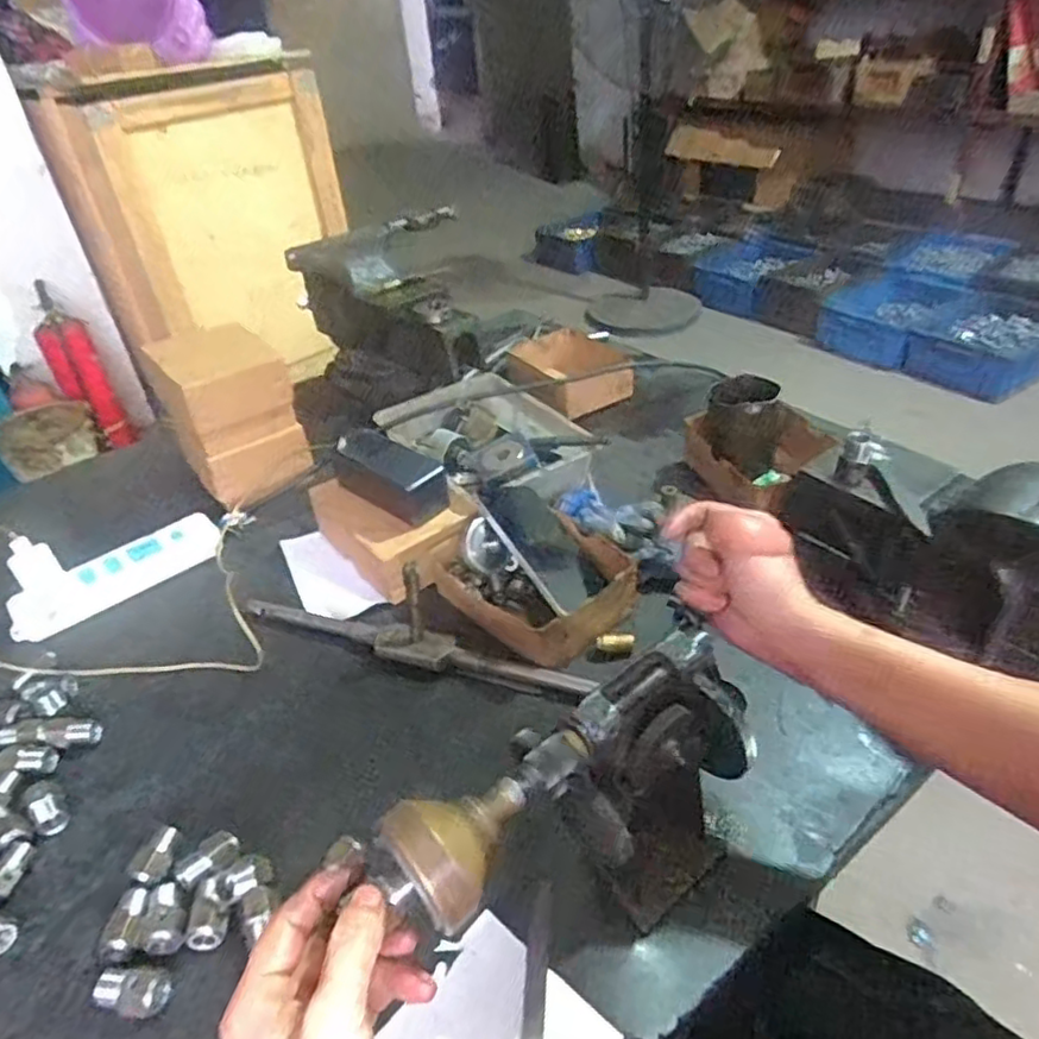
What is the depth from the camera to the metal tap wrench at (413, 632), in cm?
66.3
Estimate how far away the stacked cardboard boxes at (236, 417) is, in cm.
87.5
